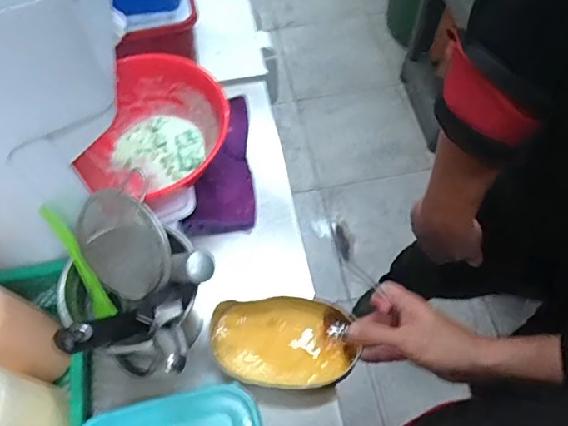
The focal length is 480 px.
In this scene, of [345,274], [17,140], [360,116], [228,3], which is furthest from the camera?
[360,116]

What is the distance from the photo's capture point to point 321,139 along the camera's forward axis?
1.67 metres

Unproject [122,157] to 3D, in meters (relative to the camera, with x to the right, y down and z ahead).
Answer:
(-0.209, -0.072, 0.624)

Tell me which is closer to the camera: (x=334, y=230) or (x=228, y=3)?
(x=228, y=3)

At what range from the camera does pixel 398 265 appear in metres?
1.41

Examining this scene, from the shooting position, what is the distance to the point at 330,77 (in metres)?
1.80

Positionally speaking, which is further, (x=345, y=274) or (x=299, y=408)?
(x=345, y=274)

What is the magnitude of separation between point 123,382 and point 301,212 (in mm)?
1066

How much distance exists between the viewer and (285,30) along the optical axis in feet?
6.34

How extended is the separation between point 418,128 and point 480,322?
70.7cm

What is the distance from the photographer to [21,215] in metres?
0.44

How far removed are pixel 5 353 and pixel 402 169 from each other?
1402 millimetres

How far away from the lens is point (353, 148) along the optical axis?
166.3 cm

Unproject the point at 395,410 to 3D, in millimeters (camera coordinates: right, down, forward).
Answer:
(295, 525, 1276)

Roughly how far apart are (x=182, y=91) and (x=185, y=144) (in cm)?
6.8

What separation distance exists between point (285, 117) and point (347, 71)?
30.9 centimetres

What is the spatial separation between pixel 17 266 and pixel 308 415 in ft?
1.16

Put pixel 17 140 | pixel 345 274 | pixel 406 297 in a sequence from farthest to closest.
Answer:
1. pixel 345 274
2. pixel 406 297
3. pixel 17 140

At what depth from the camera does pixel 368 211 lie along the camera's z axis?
5.200 ft

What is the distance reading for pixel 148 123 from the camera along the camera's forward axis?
63.1 centimetres

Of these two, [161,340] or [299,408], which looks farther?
[299,408]

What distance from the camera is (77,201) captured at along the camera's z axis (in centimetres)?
46.7

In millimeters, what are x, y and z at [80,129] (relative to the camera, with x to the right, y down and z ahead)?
(-171, -70, 403)
